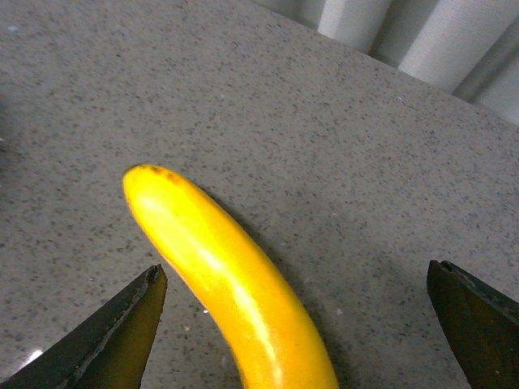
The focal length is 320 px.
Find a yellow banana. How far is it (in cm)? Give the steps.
Position in the image: (271, 334)
Endpoints: (199, 300), (267, 256)
Apparent size = sqrt((267 - 199)^2 + (300 - 256)^2) = 81 px
Physical size ≈ 3.5 cm
Depth = focal length * physical size / apparent size = 320 * 3.5 / 81 = 13.8 cm
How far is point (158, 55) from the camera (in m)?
0.237
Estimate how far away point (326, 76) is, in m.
0.237
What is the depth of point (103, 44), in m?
0.239
